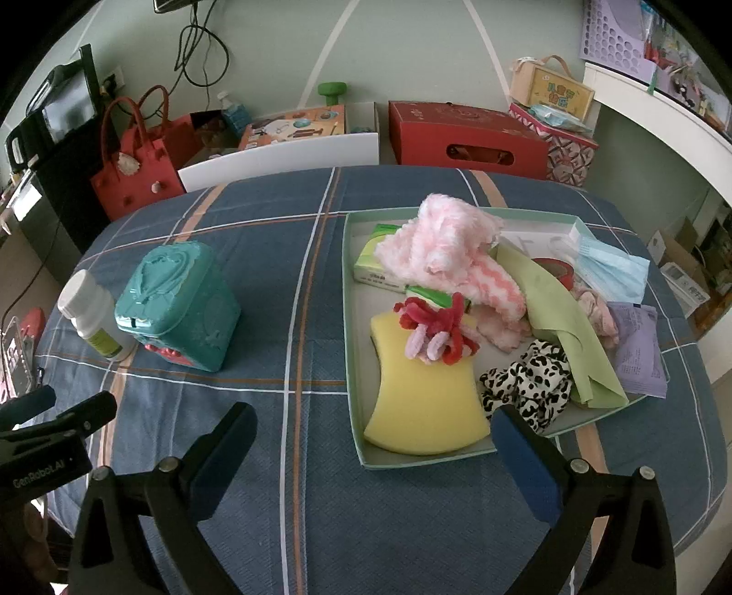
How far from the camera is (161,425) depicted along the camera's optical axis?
180 mm

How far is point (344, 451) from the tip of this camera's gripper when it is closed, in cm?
6.9

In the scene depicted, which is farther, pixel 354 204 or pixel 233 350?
pixel 354 204

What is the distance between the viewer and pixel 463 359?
0.571ft

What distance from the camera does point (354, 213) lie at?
0.266 m

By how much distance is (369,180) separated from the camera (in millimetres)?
367

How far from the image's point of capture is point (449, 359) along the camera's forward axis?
0.155m

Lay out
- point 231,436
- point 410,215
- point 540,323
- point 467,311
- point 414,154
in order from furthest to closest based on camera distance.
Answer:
1. point 414,154
2. point 410,215
3. point 467,311
4. point 540,323
5. point 231,436

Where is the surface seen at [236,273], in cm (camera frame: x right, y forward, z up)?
(-14.1, 27.0, 5.2)

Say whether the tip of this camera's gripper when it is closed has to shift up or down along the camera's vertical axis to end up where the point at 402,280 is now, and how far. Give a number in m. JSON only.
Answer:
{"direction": "up", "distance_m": 0.069}

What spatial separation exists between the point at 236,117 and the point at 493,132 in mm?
618

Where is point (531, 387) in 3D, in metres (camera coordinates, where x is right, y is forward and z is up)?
(0.101, 0.154, -0.040)

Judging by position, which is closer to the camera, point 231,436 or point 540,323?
point 231,436

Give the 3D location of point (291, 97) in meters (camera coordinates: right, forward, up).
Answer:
(-0.211, 0.548, 0.599)

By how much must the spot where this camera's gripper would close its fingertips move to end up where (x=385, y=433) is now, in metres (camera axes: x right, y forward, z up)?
(0.008, 0.025, -0.027)

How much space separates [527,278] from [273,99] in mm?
764

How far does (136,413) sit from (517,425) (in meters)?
0.292

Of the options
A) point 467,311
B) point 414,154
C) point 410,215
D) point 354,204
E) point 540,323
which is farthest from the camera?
point 414,154

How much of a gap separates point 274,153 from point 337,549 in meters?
0.544

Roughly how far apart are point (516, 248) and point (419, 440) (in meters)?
0.233

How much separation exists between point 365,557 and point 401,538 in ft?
0.088

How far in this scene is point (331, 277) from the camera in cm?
25.9

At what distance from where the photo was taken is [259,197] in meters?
0.358

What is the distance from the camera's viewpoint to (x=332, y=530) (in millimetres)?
143

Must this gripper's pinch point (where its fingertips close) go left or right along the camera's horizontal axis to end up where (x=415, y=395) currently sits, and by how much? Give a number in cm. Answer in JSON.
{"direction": "right", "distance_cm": 2.5}

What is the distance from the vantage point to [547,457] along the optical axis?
6.6cm

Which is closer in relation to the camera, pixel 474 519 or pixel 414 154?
pixel 474 519
